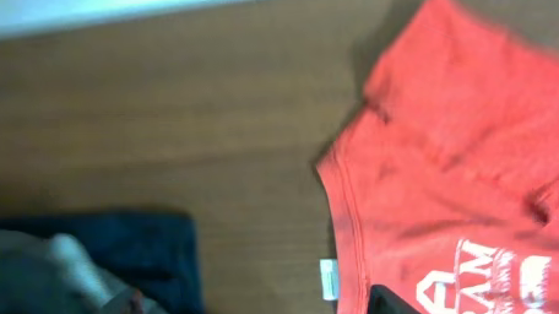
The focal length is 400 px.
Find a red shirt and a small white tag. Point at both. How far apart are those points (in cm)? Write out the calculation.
Red shirt: pixel (484, 167), depth ≈ 33.6 cm
Small white tag: pixel (329, 268), depth ≈ 34.0 cm
Offset in the image plane ≈ 15.7 cm
Depth offset = 34.0 - 33.6 = 0.4 cm
Total distance = √(offset in the image plane² + depth offset²) = √(15.7² + 0.4²) = 15.7 cm
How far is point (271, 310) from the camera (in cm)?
34.2
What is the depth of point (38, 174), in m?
0.38
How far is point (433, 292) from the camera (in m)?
0.33
